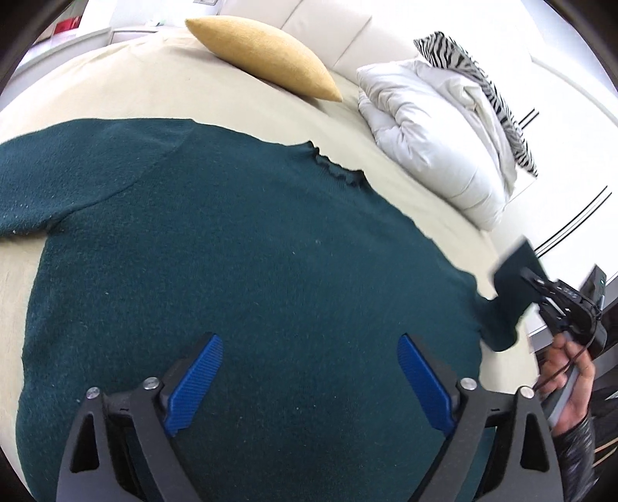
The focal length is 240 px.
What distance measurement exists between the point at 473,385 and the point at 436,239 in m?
0.383

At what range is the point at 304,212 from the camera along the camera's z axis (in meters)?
0.206

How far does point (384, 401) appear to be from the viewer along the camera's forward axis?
150mm

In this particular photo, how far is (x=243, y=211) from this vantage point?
0.167m

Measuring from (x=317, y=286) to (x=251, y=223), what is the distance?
6.6cm

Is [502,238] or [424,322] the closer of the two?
[424,322]

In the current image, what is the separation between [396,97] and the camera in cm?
48.9

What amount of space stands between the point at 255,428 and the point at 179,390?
5.6 cm

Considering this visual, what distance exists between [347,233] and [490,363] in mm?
356

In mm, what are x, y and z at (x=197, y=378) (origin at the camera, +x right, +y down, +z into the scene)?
(-45, 44, 80)

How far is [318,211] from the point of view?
21.9cm

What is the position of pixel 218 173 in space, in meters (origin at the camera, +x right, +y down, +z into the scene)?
(-0.074, -0.076, 0.171)

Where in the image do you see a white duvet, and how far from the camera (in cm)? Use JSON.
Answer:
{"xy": [433, 128], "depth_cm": 42.5}

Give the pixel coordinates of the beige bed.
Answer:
[116,85]

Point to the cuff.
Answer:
(514, 278)

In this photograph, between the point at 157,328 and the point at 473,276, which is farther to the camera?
the point at 473,276

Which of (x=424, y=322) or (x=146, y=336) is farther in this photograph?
(x=424, y=322)

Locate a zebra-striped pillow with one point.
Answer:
(483,81)

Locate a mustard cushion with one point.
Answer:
(267, 58)

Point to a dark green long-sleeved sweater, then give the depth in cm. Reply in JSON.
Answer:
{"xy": [240, 270], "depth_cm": 14.1}

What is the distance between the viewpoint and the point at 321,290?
0.558 ft

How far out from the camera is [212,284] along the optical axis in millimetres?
127

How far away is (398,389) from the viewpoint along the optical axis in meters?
0.164
